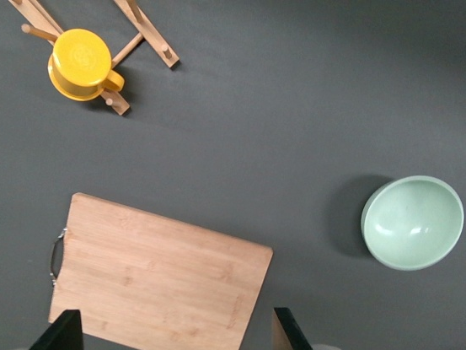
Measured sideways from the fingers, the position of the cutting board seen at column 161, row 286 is 5 cm to the left.
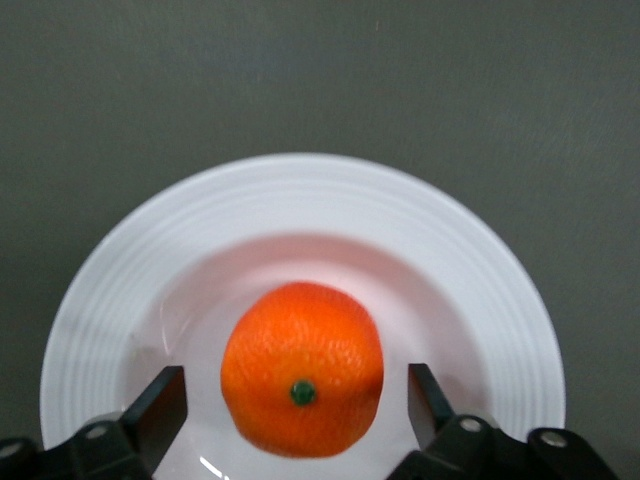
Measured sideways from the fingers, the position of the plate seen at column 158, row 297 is 6 cm to the left.
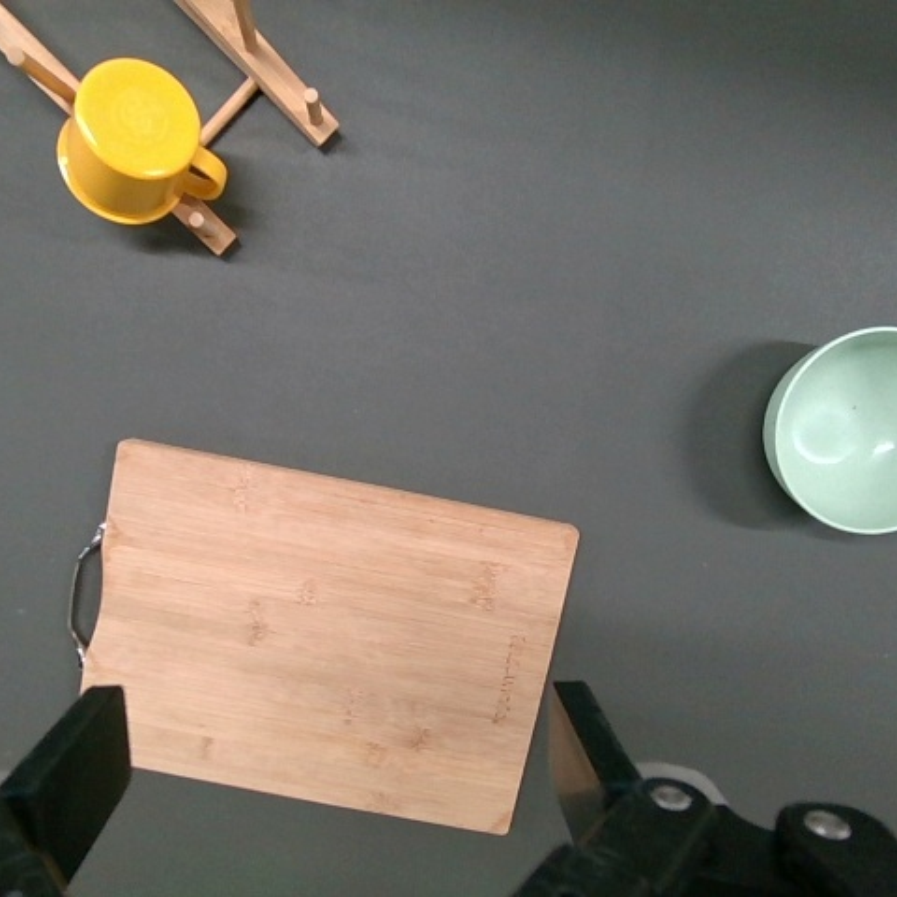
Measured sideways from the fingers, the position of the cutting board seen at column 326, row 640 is 3 cm to the left.
